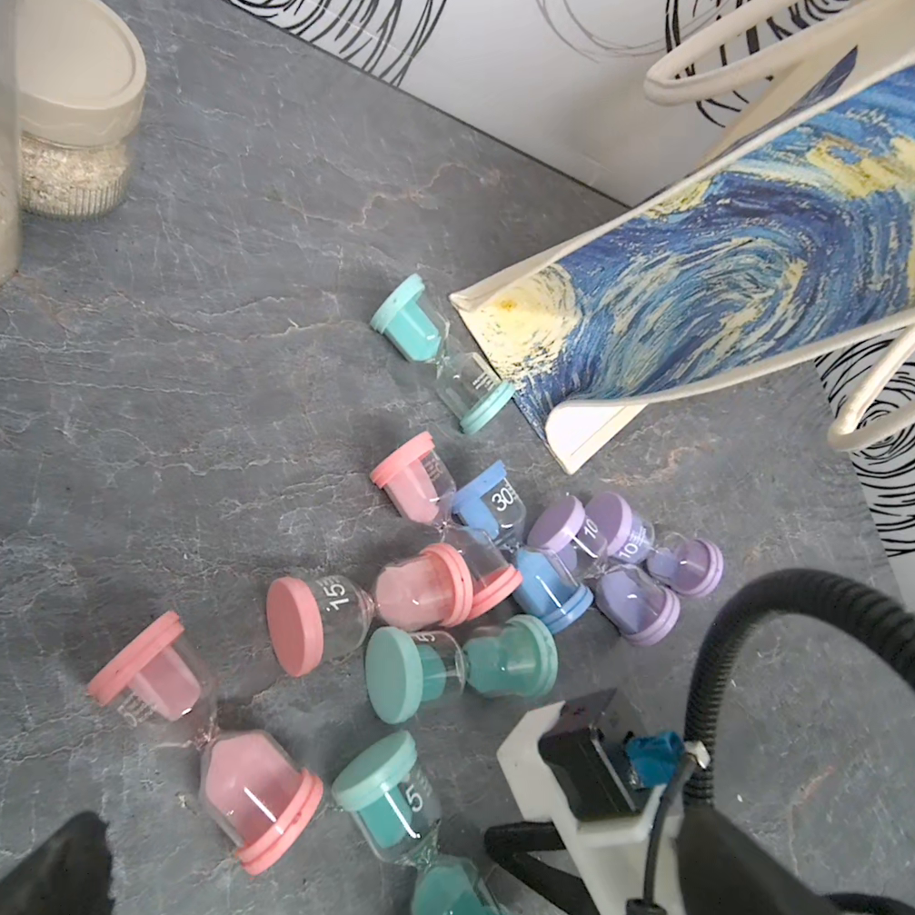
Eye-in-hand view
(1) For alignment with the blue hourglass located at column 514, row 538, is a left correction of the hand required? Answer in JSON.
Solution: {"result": false}
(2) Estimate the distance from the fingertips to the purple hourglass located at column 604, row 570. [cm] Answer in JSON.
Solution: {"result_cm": 35.2}
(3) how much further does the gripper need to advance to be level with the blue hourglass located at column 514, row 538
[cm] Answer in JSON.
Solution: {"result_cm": 27.7}
